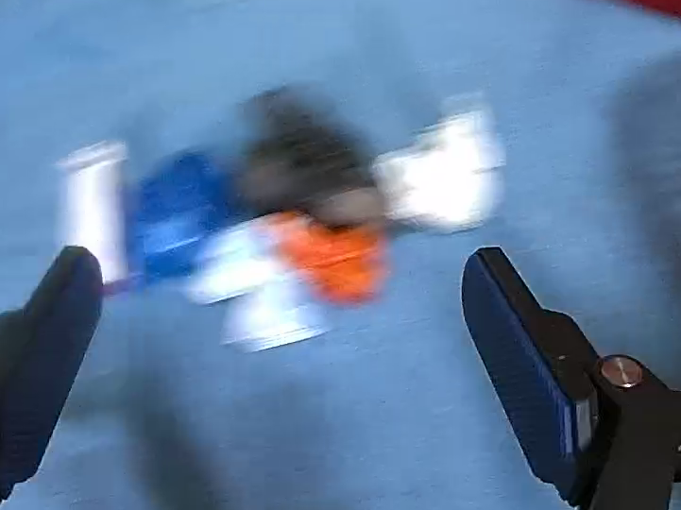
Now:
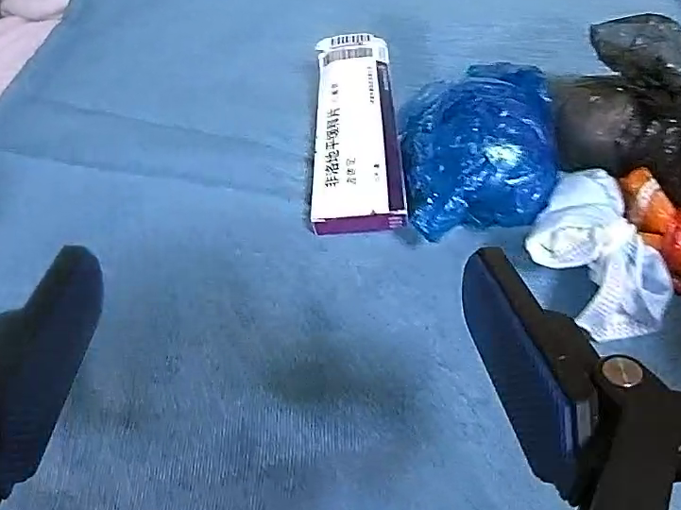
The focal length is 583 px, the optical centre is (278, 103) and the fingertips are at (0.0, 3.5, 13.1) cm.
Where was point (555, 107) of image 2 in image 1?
[219, 176]
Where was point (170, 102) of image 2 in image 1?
out of view
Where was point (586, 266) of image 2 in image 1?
[232, 298]
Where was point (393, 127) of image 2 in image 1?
[120, 214]
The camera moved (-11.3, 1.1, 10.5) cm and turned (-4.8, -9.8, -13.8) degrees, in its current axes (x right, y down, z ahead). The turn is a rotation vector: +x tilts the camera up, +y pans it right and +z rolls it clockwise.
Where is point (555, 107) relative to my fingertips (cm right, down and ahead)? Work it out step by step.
Same point in image 1: (219, 176)
Lens distortion: too large to triangulate
Depth by eye: about 26.6 cm
Right of the camera: about 13.8 cm
Down from the camera: about 0.2 cm
From the fingertips = (right, down, depth) - fingertips = (13.8, 0.2, 26.6) - (0.0, 3.5, 13.1) = (13.8, -3.3, 13.5) cm
Is that point where the fingertips would close? no
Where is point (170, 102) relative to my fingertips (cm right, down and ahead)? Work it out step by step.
Same point in image 1: out of view, so can't triangulate
Depth by eye: about 37.3 cm
Right of the camera = (x - centre x) * depth / focal length = (170 - 278) * 37.3 / 583 = -6.9 cm
Down from the camera = (y - centre y) * depth / focal length = (102 - 103) * 37.3 / 583 = -0.1 cm
From the fingertips = (right, down, depth) - fingertips = (-6.9, -0.1, 37.3) - (0.0, 3.5, 13.1) = (-6.9, -3.6, 24.2) cm
Is that point where the fingertips would close? no
